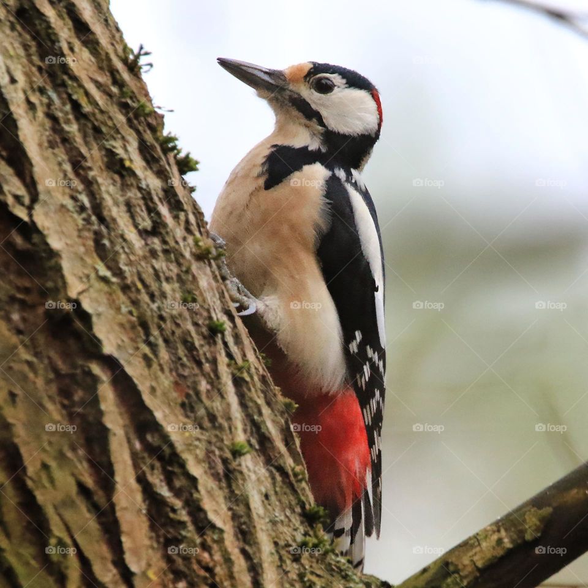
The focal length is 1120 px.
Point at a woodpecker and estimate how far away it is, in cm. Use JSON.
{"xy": [316, 278], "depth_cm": 44.3}
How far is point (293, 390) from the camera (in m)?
0.439
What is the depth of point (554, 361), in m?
0.618
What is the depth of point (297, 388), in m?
0.439
